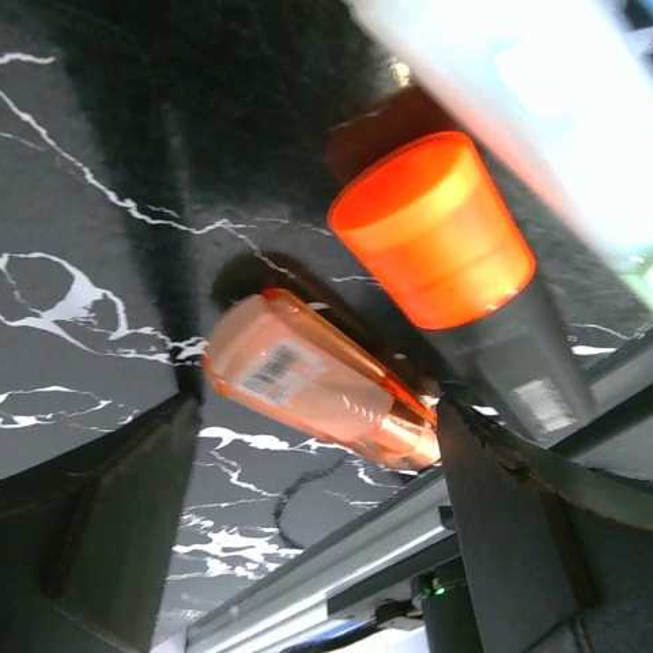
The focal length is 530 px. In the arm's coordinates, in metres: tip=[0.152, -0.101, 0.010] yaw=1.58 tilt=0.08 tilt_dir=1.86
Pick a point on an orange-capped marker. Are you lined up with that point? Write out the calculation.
Orange-capped marker: at (426, 221)
Spot straight below the gripper: (317, 400)
Error right in the image ≈ 0.017 m
Error up in the image ≈ 0.073 m
Image right, in the arm's axes = (cos(yaw), sin(yaw)) = (cos(1.58), sin(1.58)) = (-0.009, 1.000)
Image up, in the arm's axes = (-sin(yaw), cos(yaw)) = (-1.000, -0.009)
Move = error right × image right + error up × image up = 0.017 × (-0.009, 1.000) + 0.073 × (-1.000, -0.009) = (-0.073, 0.016) m
New position = tip + move = (0.152, -0.101) + (-0.073, 0.016) = (0.079, -0.085) m
Distance to move = √((-0.073)² + 0.016²) = 0.075 m
Lined up (within 0.02 m)? 0.075 ≥ 0.02, so no
